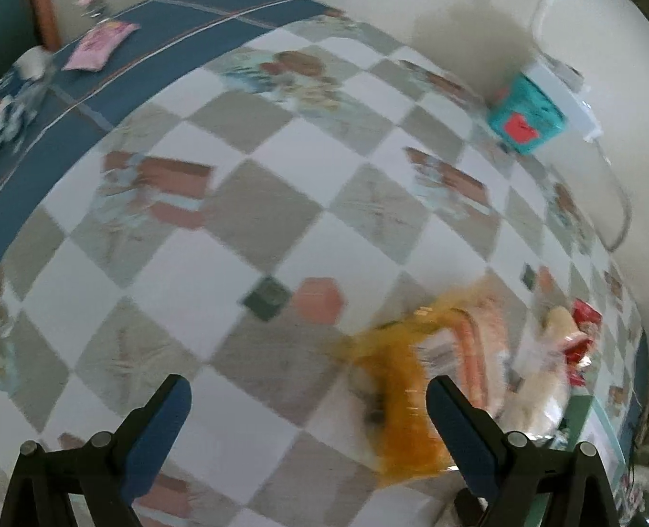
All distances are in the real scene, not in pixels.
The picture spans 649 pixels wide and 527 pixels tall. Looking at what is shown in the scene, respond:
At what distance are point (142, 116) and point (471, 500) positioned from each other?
384 mm

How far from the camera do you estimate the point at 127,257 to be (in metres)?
0.151

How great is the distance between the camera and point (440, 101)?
0.287m

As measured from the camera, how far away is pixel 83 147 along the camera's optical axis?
0.535 ft

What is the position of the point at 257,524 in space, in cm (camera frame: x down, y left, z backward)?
(15.4, 3.8, -11.9)

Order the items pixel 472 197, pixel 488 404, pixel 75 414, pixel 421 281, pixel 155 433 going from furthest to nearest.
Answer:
1. pixel 472 197
2. pixel 421 281
3. pixel 488 404
4. pixel 75 414
5. pixel 155 433

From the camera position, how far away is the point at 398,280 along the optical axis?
19.4cm

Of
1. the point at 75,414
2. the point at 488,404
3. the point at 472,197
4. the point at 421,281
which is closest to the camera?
the point at 75,414

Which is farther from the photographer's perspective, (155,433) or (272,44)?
(272,44)

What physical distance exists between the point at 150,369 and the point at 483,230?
0.898 feet

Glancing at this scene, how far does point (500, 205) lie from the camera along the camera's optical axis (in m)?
0.253

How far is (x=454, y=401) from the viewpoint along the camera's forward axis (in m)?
0.084

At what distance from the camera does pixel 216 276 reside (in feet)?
0.535

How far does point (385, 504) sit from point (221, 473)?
10.9 centimetres

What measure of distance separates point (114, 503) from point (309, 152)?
0.731ft

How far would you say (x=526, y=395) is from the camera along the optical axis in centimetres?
15.4

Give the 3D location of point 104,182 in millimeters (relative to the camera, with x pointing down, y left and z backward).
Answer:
(-64, 155, -161)

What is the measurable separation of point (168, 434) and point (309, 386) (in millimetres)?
94

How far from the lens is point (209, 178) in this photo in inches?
7.15

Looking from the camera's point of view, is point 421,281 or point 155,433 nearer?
point 155,433

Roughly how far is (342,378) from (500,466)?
11.7 cm

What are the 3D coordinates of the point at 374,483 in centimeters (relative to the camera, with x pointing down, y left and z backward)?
(13.8, -3.4, -14.6)

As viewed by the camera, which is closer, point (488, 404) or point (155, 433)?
point (155, 433)
